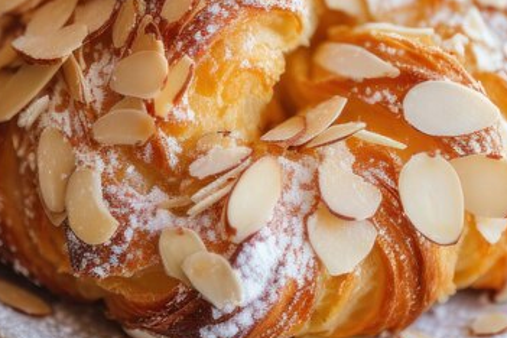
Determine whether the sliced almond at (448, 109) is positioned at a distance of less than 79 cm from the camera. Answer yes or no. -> yes
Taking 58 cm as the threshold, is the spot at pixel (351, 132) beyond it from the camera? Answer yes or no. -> no
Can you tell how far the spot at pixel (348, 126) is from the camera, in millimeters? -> roughly 355 mm
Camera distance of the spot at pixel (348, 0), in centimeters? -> roughly 37.5 cm
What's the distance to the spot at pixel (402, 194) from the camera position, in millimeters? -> roughly 355 mm
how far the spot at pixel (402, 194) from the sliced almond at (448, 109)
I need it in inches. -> roughly 0.9 in
